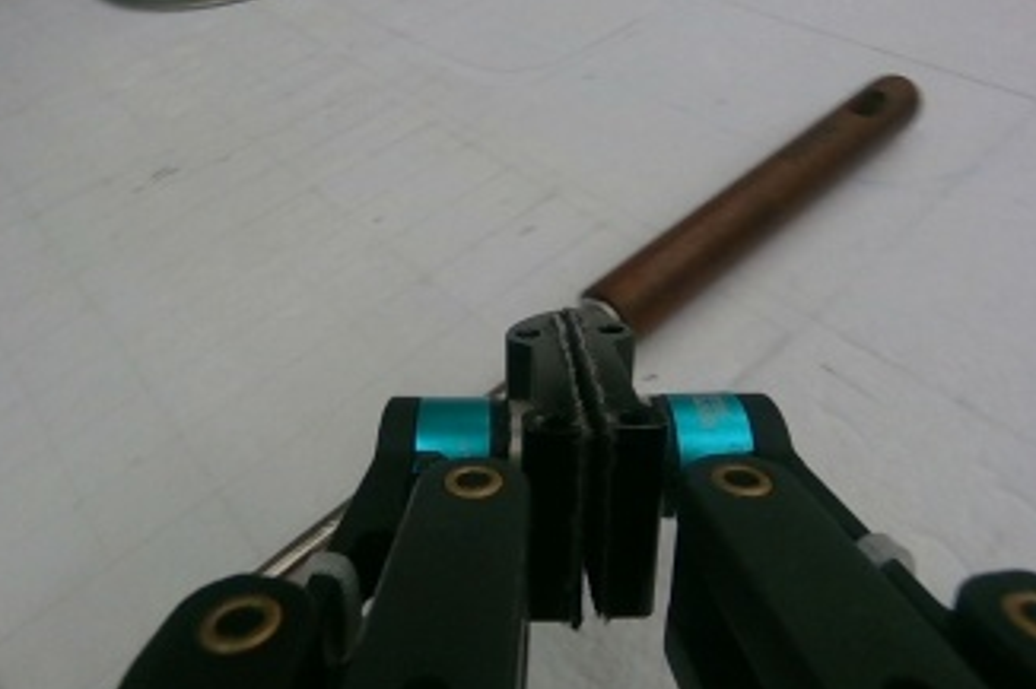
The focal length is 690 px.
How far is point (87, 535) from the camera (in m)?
0.138
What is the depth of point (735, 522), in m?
0.061
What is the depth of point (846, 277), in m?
0.162
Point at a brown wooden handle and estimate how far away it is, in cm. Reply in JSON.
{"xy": [662, 274], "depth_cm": 16.0}
